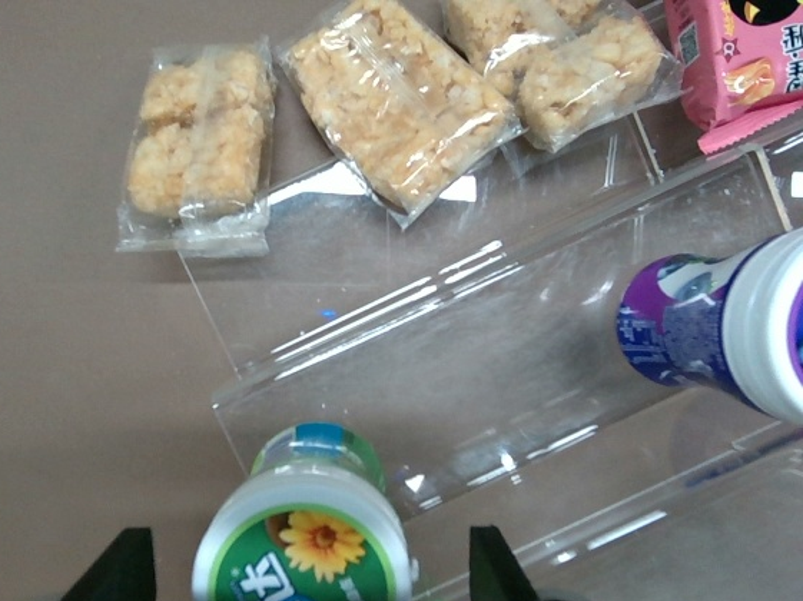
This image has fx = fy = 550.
If we keep only the pixel columns to the right of the purple gum near (726, 325)'s center, is the green gum near (302, 577)'s center kept?
(A) no
(B) yes
-> (A) no
Sweeping the green gum near (302, 577) away from the purple gum near (726, 325) means moving it which way in the image, left or right?
(A) right
(B) left
-> (B) left
